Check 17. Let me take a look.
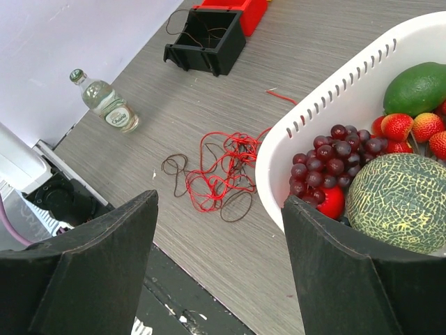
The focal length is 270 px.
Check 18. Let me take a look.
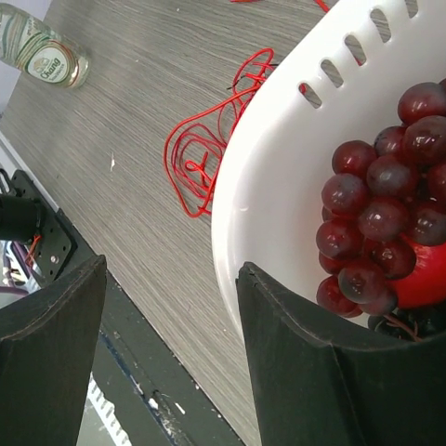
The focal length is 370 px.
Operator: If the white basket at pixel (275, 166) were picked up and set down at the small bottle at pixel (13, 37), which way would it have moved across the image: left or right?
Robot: Left.
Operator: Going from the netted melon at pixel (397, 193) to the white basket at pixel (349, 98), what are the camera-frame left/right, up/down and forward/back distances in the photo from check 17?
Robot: 1.4 centimeters to the left; 11.9 centimeters up; 7.9 centimeters forward.
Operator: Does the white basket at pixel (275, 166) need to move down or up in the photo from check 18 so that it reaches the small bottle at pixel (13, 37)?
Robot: Up.
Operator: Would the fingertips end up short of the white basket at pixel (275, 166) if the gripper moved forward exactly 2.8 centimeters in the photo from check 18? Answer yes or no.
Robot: Yes.
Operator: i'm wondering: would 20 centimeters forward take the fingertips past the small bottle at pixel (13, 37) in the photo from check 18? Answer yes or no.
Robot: No.
